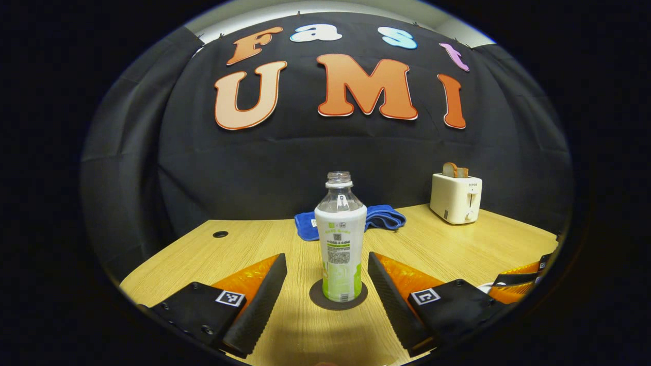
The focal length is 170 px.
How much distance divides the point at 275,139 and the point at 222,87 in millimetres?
342

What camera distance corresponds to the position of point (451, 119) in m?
0.479

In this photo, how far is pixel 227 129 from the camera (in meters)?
0.449

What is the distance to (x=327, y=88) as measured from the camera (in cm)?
44.2

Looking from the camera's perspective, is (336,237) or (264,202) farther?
(264,202)

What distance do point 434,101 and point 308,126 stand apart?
510 mm

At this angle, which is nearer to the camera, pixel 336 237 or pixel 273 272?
pixel 273 272

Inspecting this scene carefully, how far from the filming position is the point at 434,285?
6.8cm

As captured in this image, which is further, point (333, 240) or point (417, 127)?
point (417, 127)

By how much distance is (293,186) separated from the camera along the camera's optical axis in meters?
0.534

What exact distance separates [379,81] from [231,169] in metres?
0.607

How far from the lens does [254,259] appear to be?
0.980 feet

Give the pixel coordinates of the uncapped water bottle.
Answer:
(340, 238)

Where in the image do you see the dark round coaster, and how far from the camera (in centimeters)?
(338, 305), 16.7 centimeters

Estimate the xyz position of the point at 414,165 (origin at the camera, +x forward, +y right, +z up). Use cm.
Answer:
(53.6, 32.6, 7.3)

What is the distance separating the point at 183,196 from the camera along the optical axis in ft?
1.553

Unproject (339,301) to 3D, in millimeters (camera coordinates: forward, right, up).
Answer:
(174, 21, -189)

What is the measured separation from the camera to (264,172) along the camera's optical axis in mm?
503

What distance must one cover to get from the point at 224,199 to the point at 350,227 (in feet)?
1.731
